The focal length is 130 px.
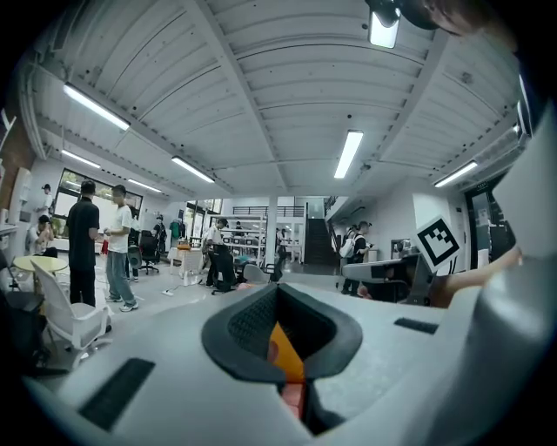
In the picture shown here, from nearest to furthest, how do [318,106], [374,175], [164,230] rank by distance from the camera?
[318,106], [374,175], [164,230]

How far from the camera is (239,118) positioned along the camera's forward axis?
1.595 m

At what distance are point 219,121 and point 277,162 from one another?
1.222m

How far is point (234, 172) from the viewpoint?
10.477 feet

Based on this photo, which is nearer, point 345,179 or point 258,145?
point 258,145

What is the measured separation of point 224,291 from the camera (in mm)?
2300

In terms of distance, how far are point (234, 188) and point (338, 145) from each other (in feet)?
11.201

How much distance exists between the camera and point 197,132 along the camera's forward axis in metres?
1.801

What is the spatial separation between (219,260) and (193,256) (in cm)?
177.6

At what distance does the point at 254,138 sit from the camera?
2.023 metres

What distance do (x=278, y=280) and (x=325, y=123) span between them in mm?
2860

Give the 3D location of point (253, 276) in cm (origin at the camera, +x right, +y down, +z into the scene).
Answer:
(-40.4, 93.2, 207.2)

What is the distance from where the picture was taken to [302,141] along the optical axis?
205.9 cm

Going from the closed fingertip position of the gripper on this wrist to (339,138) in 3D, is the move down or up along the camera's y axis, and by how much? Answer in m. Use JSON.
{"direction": "up", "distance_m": 1.425}

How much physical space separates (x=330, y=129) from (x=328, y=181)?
188.8 centimetres

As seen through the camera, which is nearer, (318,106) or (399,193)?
(318,106)

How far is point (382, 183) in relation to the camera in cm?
304.2

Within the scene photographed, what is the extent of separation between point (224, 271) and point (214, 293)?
78.7cm

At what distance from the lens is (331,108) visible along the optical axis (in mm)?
1350

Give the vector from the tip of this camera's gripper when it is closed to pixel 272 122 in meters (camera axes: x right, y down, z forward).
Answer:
(-0.085, -1.511, 1.578)

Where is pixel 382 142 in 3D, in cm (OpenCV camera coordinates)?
(180.0, -135.0, 171.8)

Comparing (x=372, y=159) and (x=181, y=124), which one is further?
(x=372, y=159)

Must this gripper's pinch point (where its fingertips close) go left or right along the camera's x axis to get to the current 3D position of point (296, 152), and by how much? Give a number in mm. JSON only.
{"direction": "right", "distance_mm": 349}

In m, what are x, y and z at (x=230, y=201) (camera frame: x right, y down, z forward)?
(-1.990, -0.790, 5.271)

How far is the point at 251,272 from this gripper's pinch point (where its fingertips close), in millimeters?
2152

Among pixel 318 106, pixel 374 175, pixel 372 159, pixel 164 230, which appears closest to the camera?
pixel 318 106

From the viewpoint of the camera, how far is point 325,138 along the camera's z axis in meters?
1.918
